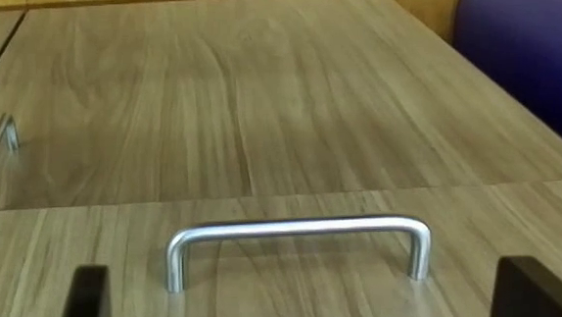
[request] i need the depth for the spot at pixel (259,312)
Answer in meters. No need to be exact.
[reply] Approximately 0.29 m.
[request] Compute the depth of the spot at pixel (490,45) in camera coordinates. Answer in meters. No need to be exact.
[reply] Somewhere near 0.89 m.
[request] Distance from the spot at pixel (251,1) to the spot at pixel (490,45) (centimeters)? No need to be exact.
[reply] 28 cm
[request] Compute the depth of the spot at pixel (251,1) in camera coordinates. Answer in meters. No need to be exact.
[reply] 0.90 m.
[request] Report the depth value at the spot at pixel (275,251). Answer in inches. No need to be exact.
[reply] Its depth is about 13 in.
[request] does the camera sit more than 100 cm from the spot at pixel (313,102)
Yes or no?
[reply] No.
